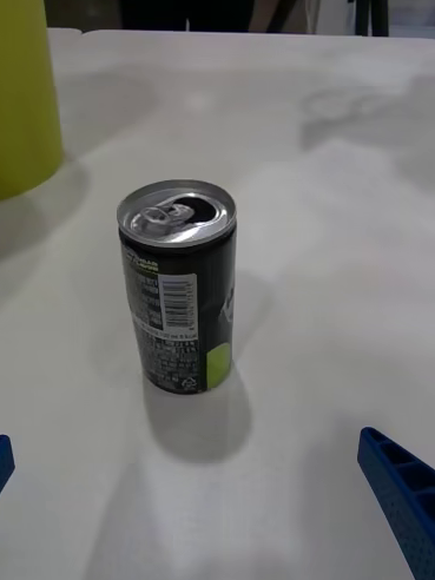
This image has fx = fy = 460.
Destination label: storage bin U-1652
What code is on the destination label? The code on the destination label is U-1652.
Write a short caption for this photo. An opened black and green drink can stands on a white table between two blue gripper fingers.
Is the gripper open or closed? Open
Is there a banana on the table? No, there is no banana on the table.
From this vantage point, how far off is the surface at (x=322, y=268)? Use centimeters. 33.8
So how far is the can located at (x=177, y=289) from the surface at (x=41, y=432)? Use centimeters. 11.3
